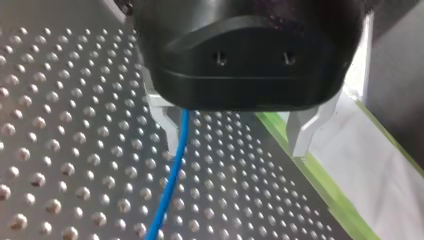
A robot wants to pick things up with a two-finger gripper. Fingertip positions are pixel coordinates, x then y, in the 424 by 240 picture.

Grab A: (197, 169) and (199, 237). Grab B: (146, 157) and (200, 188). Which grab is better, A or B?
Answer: B

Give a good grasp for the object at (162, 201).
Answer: [[165, 228], [171, 159]]

